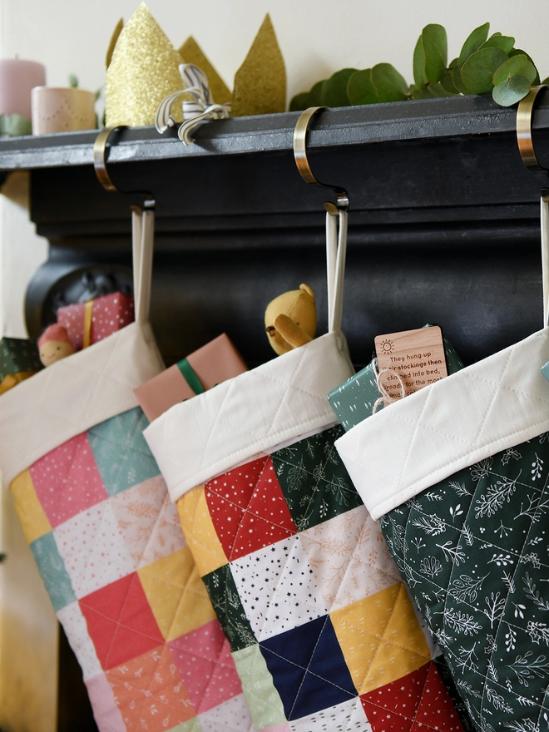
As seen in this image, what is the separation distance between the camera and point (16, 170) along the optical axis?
102cm

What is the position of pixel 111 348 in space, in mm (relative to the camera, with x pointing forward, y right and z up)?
(901, -215, 23)

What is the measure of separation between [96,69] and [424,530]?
88cm

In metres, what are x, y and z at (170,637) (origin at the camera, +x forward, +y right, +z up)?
(0.87, -0.13, -0.34)

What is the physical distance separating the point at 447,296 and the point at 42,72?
0.71 m

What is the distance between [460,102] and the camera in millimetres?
643

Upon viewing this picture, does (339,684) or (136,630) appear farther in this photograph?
(136,630)

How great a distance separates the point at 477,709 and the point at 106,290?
2.45 feet

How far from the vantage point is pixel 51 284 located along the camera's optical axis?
1083 mm

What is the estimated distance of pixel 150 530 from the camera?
87 centimetres

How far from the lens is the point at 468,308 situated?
815 millimetres

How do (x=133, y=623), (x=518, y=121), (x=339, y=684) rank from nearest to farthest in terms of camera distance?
1. (x=518, y=121)
2. (x=339, y=684)
3. (x=133, y=623)

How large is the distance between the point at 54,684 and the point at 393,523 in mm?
718

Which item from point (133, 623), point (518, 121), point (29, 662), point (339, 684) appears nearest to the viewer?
point (518, 121)

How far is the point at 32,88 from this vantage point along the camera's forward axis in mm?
1028

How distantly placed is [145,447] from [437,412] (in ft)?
1.31

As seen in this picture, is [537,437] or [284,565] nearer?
[537,437]

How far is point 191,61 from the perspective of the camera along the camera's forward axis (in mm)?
906

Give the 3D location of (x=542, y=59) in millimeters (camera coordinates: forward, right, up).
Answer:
(809, 318, 363)

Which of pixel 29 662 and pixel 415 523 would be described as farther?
pixel 29 662

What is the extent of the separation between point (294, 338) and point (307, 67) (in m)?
0.43

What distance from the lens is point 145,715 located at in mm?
867

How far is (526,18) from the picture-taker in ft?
2.68
